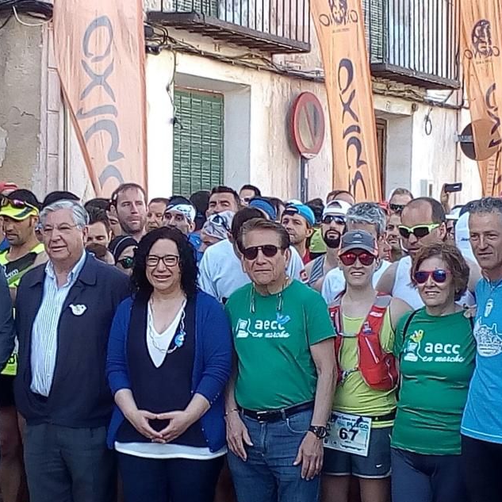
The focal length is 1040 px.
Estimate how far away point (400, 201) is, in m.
8.523
